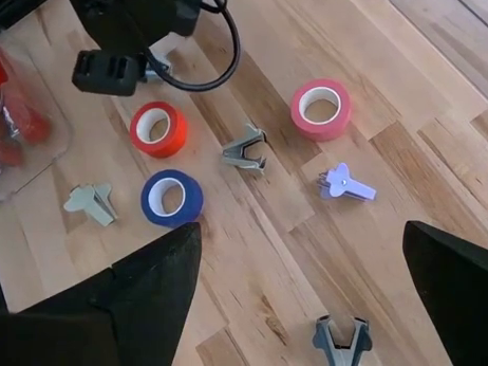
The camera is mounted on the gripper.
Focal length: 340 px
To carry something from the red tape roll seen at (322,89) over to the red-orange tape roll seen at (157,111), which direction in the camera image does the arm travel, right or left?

Left.

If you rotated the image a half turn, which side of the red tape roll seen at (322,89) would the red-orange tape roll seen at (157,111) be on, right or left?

Right.

